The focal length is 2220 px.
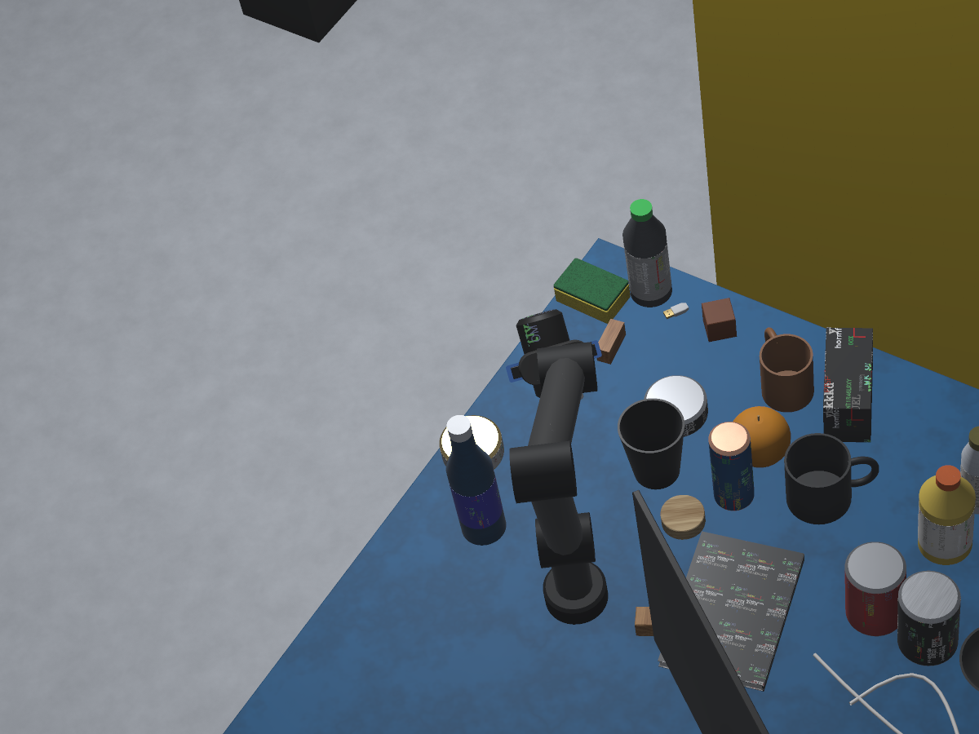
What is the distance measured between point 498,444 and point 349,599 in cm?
29.0

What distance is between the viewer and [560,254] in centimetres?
408.6

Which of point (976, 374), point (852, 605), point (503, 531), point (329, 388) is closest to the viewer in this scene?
point (852, 605)

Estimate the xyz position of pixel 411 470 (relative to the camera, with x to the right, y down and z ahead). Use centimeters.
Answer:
(-13.5, 18.0, 383.3)

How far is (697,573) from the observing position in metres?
2.833

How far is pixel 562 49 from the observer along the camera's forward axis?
4408 mm

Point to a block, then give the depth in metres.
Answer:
[611,340], 3.064 metres

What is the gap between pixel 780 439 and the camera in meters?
2.888

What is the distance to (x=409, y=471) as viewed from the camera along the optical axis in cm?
383.3

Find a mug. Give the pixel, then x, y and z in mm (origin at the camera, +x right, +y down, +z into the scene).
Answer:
[821,478], at (436, 146, 2909)

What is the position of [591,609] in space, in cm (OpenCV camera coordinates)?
(12.8, 30.7, 280.6)

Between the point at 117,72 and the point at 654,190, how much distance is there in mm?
1172

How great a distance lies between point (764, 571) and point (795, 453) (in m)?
0.161

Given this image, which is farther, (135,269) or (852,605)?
(135,269)

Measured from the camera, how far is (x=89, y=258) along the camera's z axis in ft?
13.906

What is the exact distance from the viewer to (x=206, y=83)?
4486 millimetres

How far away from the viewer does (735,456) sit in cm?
279.9

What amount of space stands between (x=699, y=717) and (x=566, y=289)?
781 mm

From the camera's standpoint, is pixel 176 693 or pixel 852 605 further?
pixel 176 693
